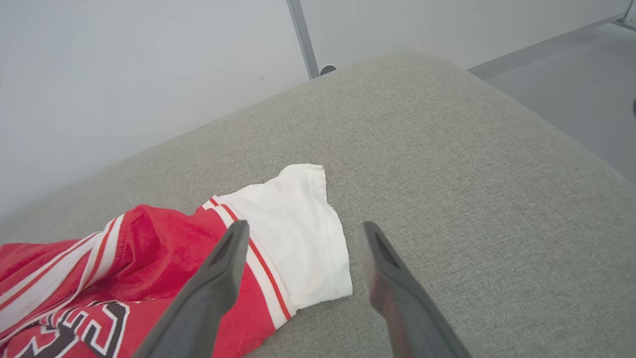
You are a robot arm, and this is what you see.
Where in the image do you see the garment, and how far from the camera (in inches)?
(159, 243), 8.6 inches
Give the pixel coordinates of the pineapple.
pineapple not visible
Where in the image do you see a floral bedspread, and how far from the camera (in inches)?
floral bedspread not found
